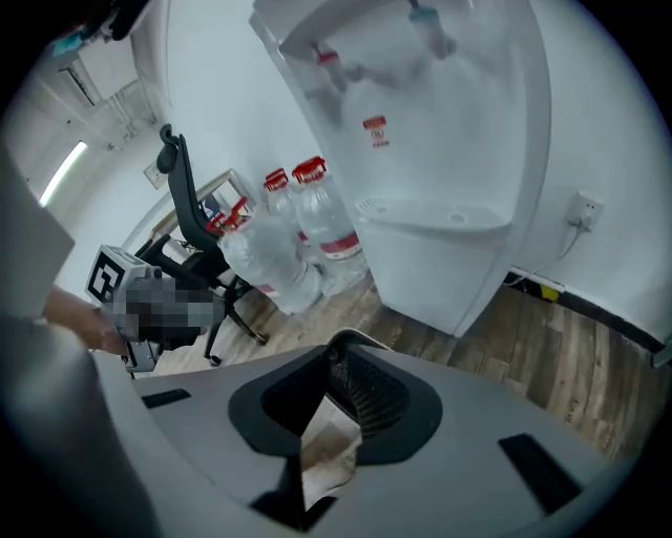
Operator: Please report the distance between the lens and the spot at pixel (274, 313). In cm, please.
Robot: Roughly 80.6 centimetres.
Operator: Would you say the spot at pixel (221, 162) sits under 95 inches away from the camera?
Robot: yep
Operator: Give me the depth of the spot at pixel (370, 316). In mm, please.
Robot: Looks like 589 millimetres.
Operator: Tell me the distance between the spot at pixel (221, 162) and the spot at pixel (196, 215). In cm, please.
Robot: My estimate is 110.2 centimetres.
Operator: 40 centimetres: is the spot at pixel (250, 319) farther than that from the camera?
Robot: yep
